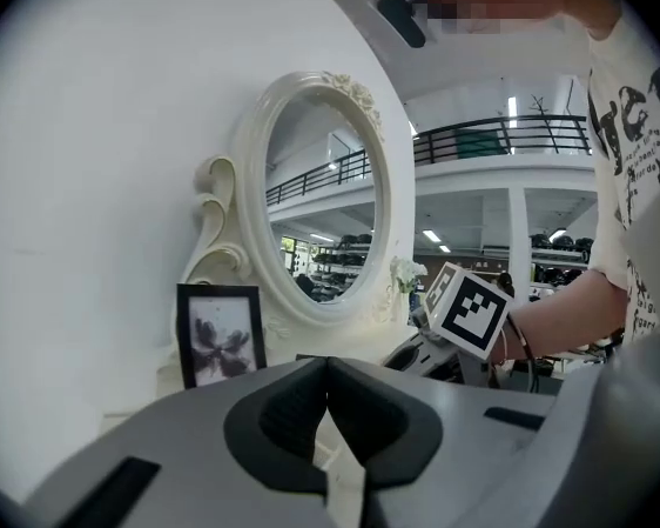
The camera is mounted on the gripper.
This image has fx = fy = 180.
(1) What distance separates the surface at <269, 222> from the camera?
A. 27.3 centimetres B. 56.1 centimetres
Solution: A. 27.3 centimetres
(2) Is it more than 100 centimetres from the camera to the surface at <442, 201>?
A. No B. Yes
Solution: B. Yes
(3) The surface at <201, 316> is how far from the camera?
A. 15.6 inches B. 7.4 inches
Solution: B. 7.4 inches
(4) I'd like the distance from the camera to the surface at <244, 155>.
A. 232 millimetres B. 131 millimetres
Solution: A. 232 millimetres
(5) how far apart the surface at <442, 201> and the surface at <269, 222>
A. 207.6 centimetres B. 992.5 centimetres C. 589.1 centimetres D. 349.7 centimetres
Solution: D. 349.7 centimetres
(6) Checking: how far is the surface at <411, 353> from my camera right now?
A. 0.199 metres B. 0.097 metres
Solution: A. 0.199 metres
